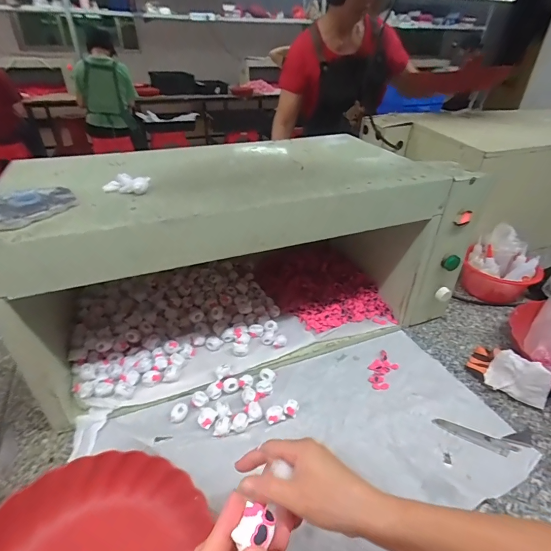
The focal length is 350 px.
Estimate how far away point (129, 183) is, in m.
0.41
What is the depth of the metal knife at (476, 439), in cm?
47.6
